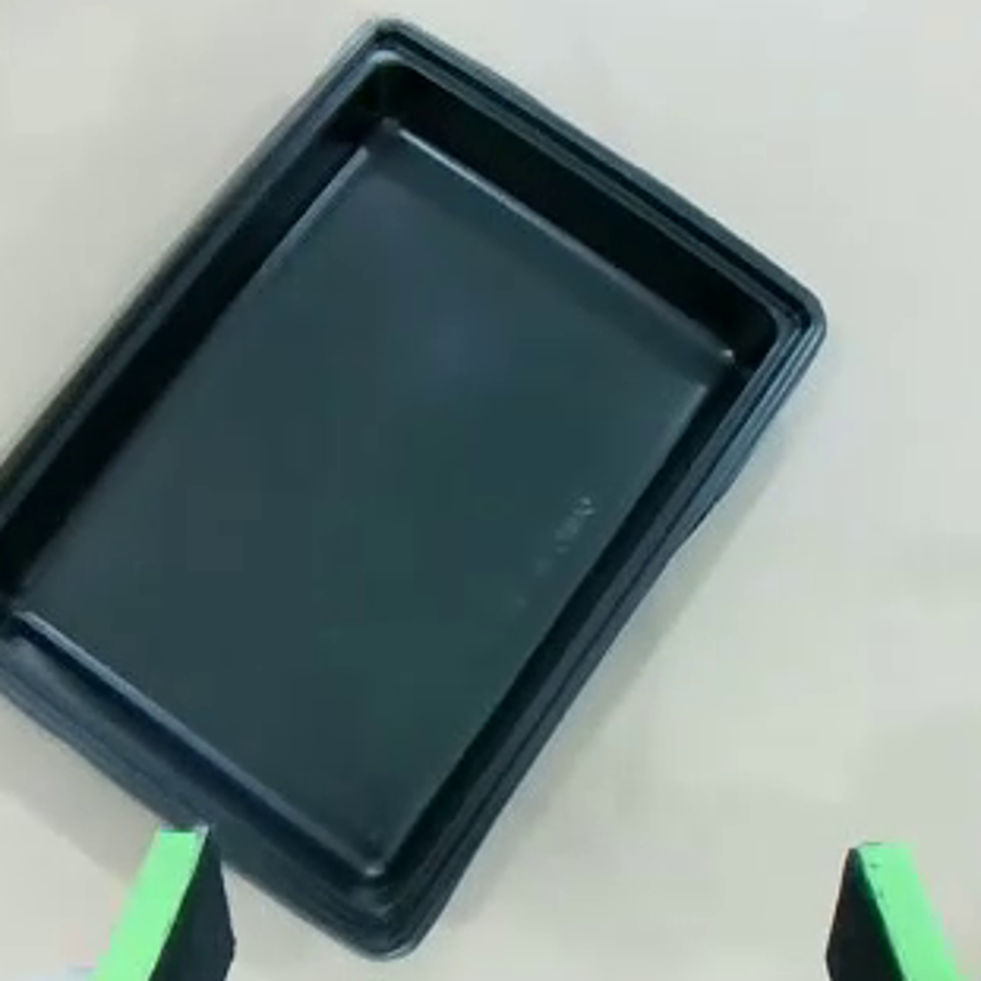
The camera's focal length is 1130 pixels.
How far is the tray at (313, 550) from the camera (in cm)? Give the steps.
Actual size ≈ 13.3 cm
Edges: (134, 310), (608, 638)
Size in pixels = √((608 − 134)² + (638 − 310)²) = 576 px
Depth = focal length × actual size ÷ size in pixels = 1130 × 13.3 ÷ 576 = 26.1 cm
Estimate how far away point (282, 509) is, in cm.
27.3
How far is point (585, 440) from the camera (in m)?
0.285
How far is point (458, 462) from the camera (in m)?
0.280
